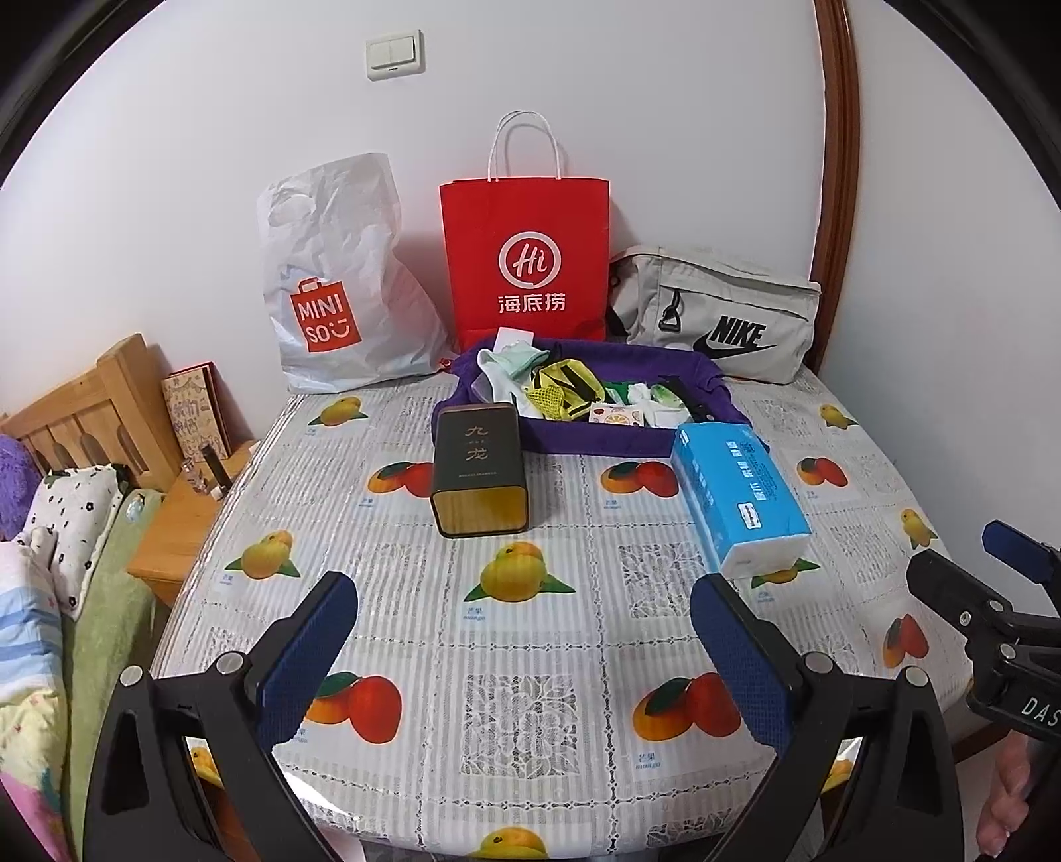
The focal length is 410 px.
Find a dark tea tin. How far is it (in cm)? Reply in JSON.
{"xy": [478, 468], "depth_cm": 34.0}
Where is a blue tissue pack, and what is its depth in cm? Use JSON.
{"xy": [740, 501], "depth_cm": 30.8}
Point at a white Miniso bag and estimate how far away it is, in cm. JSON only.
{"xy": [339, 286], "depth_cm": 43.0}
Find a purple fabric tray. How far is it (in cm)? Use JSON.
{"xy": [597, 445], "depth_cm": 43.7}
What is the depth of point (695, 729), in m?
0.22
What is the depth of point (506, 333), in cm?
54.9
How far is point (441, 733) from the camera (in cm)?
23.0
